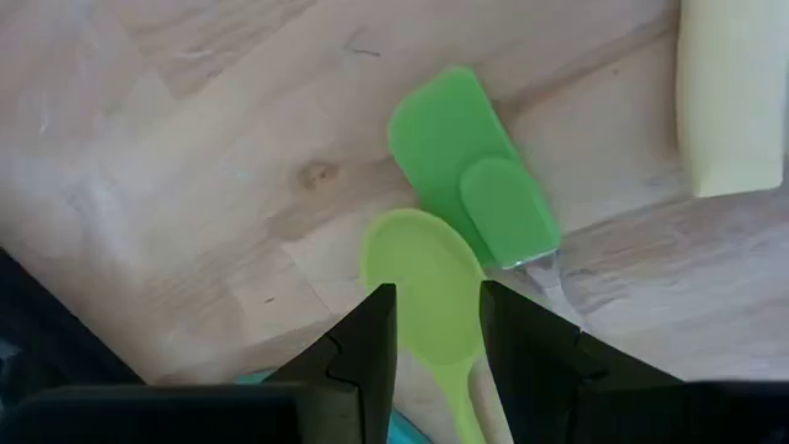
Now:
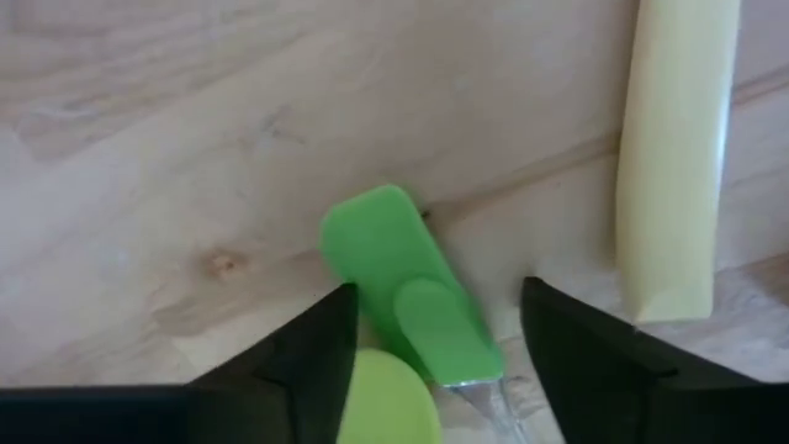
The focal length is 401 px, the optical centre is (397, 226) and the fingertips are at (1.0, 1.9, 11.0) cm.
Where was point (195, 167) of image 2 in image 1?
[291, 93]
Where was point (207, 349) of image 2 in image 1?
[308, 252]
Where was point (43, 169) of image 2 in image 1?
[178, 105]
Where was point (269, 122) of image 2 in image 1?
[349, 41]
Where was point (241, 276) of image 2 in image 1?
[332, 184]
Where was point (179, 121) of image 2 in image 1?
[276, 55]
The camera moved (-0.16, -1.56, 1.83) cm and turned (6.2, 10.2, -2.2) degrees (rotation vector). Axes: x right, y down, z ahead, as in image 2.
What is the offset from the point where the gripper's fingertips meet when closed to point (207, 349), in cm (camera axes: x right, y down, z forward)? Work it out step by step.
Match in image 1: (308, 252)
Lens distortion: small
With the camera's turn undone = (308, 252) rotated by (-6.2, -10.2, 2.2) degrees = (225, 294)
Shift in y = 294 − 349 = -55 px
Pixels from centre = 294 − 226 = 68 px
Depth = (focal length × move down − pixels from centre × move ahead) ÷ shift = (401 × (-1.56) − 68 × 1.83) ÷ (-55) = (-625.56 − 124.44) ÷ (-55) = -750 ÷ (-55) = 13.6 cm
Right of the camera = (x − centre x) × depth ÷ focal length = (207 − 397) × 13.6 ÷ 401 = -6.4 cm
Down from the camera = (y − centre y) × depth ÷ focal length = (349 − 226) × 13.6 ÷ 401 = 4.2 cm
Offset = (right, down, depth) − fingertips = (-6.4, 4.2, 13.6) − (1.0, 1.9, 11.0) = (-7.4, 2.3, 2.6) cm
Would the fingertips close on that exact spot? no
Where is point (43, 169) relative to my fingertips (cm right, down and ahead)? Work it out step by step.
Match in image 1: (178, 105)
Lens distortion: small
With the camera's turn undone = (178, 105) rotated by (-6.2, -10.2, 2.2) degrees = (88, 129)
Shift in x = 88 − 43 = 45 px
Pixels from centre = 88 − 397 = -309 px
Depth = (focal length × move right − pixels from centre × move ahead) ÷ shift = (401 × (-0.16) − (-309) × 1.83) ÷ 45 = (-64.16 − (-565.47)) ÷ 45 = 501.31 ÷ 45 = 11.1 cm
Right of the camera = (x − centre x) × depth ÷ focal length = (43 − 397) × 11.1 ÷ 401 = -9.8 cm
Down from the camera = (y − centre y) × depth ÷ focal length = (169 − 226) × 11.1 ÷ 401 = -1.6 cm
Offset = (right, down, depth) − fingertips = (-9.8, -1.6, 11.1) − (1.0, 1.9, 11.0) = (-10.8, -3.5, 0.1) cm
Would the fingertips close on that exact spot? no
